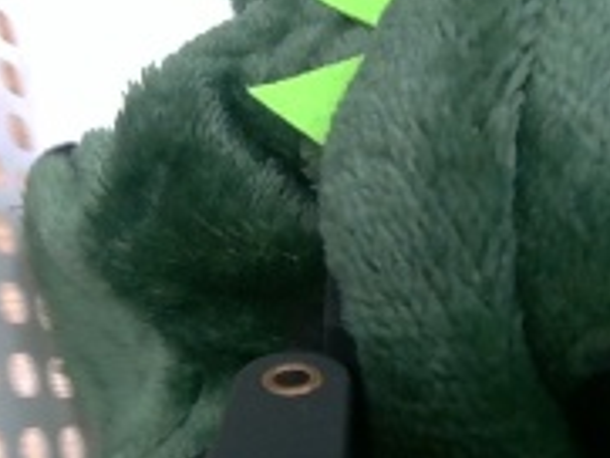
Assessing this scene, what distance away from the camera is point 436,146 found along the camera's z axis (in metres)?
0.074

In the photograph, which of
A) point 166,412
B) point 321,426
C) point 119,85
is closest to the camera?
point 321,426

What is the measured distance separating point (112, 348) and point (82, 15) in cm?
9.7

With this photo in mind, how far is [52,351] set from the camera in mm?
151

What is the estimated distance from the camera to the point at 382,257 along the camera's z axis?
0.075 meters

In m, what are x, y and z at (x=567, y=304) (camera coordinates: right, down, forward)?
(0.027, 0.008, 0.073)

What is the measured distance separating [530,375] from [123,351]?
8.7cm

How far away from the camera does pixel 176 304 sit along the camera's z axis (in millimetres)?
128

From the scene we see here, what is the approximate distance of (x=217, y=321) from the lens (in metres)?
0.127

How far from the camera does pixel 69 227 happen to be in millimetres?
142

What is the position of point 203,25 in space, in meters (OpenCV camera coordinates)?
(-0.026, -0.053, 0.191)

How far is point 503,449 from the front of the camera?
73mm

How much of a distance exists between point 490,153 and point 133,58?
138 millimetres

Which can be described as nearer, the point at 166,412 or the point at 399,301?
the point at 399,301

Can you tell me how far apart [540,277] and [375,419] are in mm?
23

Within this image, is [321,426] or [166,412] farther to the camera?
[166,412]

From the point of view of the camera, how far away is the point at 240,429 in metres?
0.068

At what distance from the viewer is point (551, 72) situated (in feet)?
0.241

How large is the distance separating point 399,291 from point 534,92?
0.025 m

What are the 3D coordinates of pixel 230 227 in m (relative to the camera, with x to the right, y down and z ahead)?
(-0.011, 0.000, 0.113)

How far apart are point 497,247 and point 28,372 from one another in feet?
0.344

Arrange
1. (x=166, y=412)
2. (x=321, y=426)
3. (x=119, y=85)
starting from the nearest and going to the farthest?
(x=321, y=426), (x=166, y=412), (x=119, y=85)
